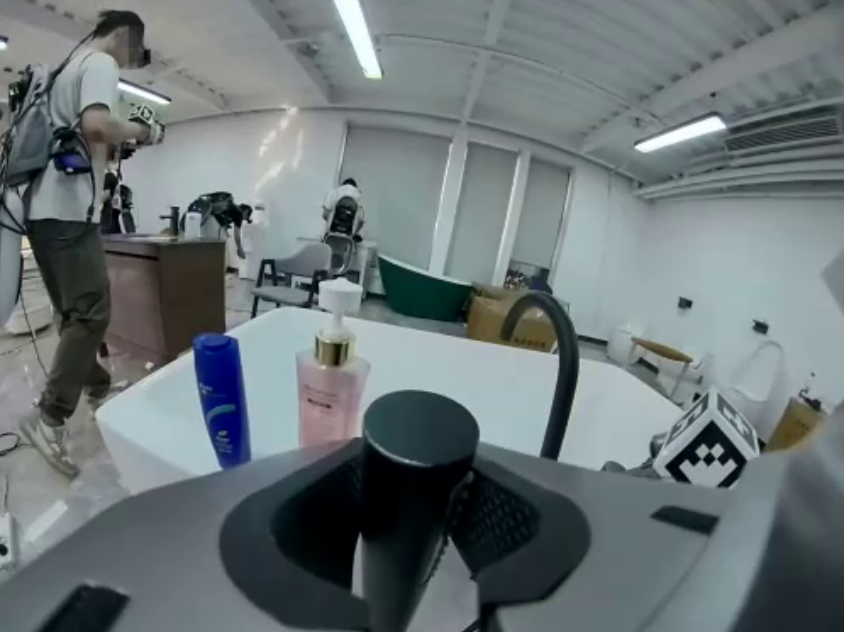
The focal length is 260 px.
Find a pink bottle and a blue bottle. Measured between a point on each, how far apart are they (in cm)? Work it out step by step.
Pink bottle: at (333, 376), depth: about 21.7 cm
Blue bottle: at (219, 376), depth: about 22.2 cm
Gap in the image plane: about 12.3 cm
Depth gap = 22.2 - 21.7 = 0.5 cm
Distance = sqrt(gap in the image plane^2 + depth gap^2) = sqrt(12.3^2 + 0.5^2) = 12.3 cm
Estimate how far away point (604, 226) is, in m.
3.162
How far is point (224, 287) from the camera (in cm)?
133.6
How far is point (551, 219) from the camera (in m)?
3.382
